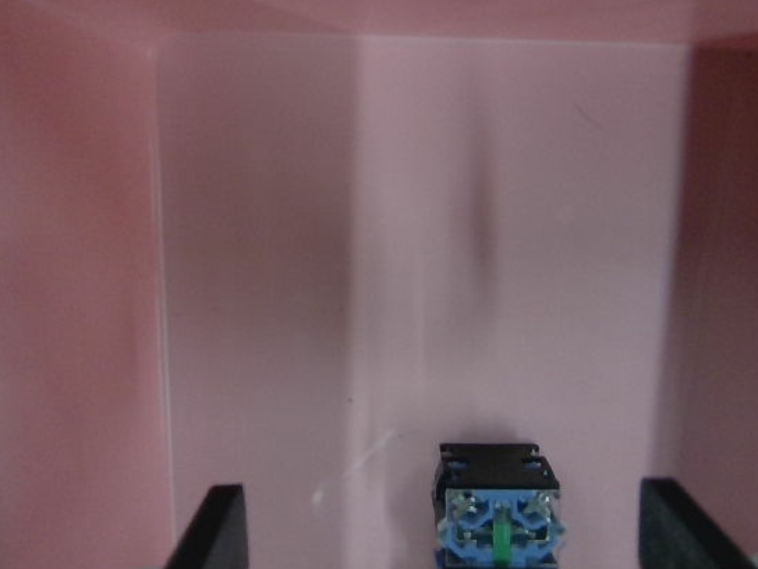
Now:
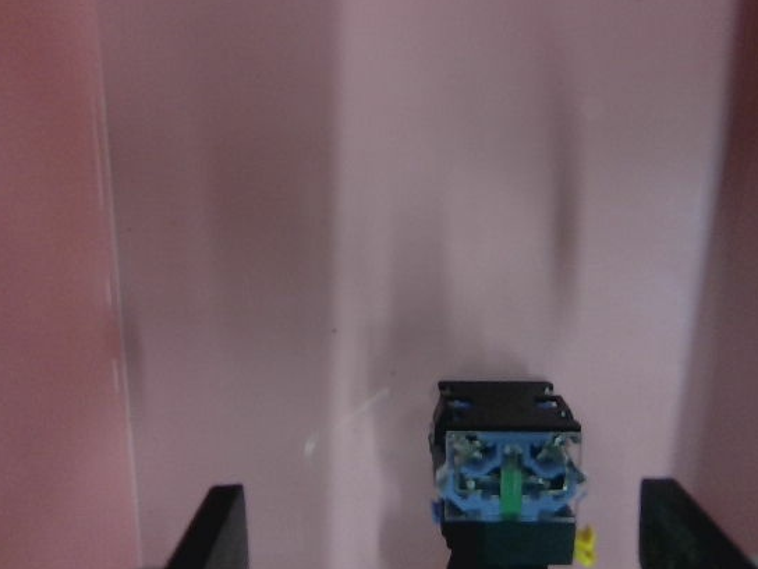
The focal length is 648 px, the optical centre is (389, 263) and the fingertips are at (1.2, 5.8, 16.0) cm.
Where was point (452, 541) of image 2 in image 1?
out of view
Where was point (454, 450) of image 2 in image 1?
[452, 505]
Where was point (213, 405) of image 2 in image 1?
[243, 464]
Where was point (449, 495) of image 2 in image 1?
[448, 544]
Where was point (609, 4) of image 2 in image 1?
[576, 130]
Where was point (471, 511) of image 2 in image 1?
[468, 558]
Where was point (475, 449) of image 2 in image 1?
[471, 504]
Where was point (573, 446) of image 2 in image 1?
[554, 502]
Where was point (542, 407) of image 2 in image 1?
[528, 468]
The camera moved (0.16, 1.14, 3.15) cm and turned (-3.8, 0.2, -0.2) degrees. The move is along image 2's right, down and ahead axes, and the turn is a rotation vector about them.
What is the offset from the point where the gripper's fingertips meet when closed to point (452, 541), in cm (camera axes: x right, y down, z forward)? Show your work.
In image 1: out of view, so can't triangulate
Depth by eye ≈ 16.1 cm
Right of the camera = (x − centre x) × depth ÷ focal length = (452 − 389) × 16.1 ÷ 648 = 1.6 cm
Down from the camera = (y − centre y) × depth ÷ focal length = (541 − 263) × 16.1 ÷ 648 = 6.9 cm
From the fingertips = (right, down, depth) − fingertips = (1.6, 6.9, 16.1) − (1.2, 5.8, 16.0) = (0.4, 1.1, 0.1) cm
Between the fingers? maybe
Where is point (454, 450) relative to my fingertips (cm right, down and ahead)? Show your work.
In image 1: (452, 505)
Lens distortion: small
Corrected for the turn = (452, 505) rotated by (3.8, -0.2, 0.2) degrees = (448, 457)
Shift in y = 457 − 450 = 7 px, too small to triangulate
Depth by eye ≈ 15.6 cm
Right of the camera = (x − centre x) × depth ÷ focal length = (454 − 389) × 15.6 ÷ 648 = 1.6 cm
Down from the camera = (y − centre y) × depth ÷ focal length = (450 − 263) × 15.6 ÷ 648 = 4.5 cm
From the fingertips = (right, down, depth) − fingertips = (1.6, 4.5, 15.6) − (1.2, 5.8, 16.0) = (0.4, -1.3, -0.4) cm
Between the fingers? maybe
